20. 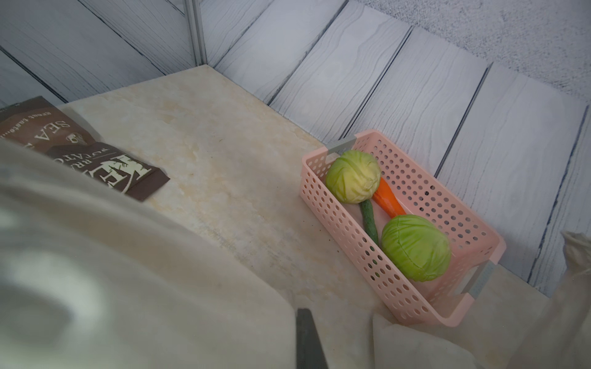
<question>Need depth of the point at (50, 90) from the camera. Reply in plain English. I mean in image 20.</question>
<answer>The point at (50, 90) sits 16.9 in from the camera.</answer>
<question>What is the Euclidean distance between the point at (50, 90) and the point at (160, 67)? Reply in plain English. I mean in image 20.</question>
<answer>distance from the point at (50, 90) to the point at (160, 67) is roughly 9.1 in</answer>
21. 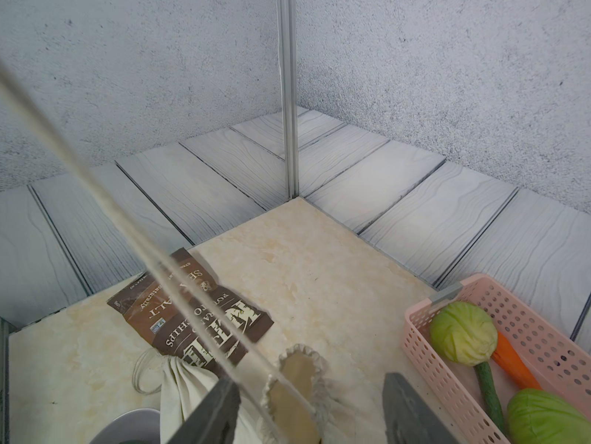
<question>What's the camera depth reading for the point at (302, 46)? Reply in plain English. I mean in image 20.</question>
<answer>The range from the camera to the point at (302, 46) is 17.8 in.</answer>
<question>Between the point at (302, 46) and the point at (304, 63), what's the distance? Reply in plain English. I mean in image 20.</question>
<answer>In the real scene, the point at (302, 46) and the point at (304, 63) are separated by 1.1 in, point to point.</answer>
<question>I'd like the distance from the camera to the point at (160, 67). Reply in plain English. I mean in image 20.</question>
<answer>Seen from the camera, the point at (160, 67) lies at a depth of 22.1 in.</answer>
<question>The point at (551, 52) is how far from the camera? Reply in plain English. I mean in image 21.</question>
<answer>Looking through the camera, the point at (551, 52) is about 12.8 in away.</answer>
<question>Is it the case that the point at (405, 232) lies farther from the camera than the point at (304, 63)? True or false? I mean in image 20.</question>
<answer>False</answer>
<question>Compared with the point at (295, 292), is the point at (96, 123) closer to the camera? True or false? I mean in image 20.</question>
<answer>False</answer>
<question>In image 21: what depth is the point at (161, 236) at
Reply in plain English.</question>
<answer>Relative to the camera, the point at (161, 236) sits at a depth of 24.6 in.</answer>
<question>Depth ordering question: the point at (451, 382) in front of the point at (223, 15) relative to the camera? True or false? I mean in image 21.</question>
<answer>True</answer>
